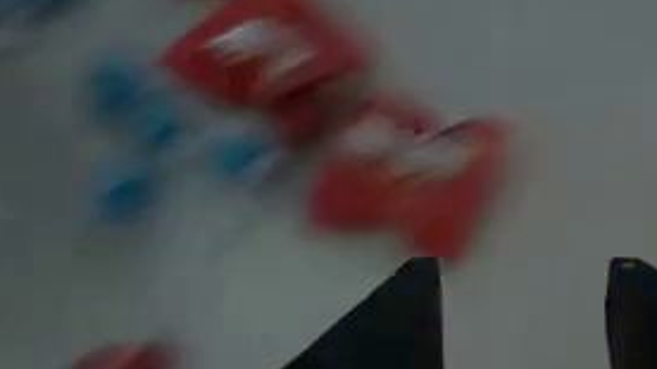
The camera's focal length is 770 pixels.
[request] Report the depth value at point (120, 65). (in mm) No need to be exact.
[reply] 378 millimetres
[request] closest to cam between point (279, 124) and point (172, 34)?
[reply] point (279, 124)
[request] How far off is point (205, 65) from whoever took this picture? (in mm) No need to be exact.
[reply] 366 millimetres
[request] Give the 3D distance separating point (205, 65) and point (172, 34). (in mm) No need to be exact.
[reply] 39 millimetres
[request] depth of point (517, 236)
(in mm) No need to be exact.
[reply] 305 millimetres
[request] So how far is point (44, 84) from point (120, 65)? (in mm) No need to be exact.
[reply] 48 millimetres
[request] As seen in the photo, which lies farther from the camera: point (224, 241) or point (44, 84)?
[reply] point (44, 84)
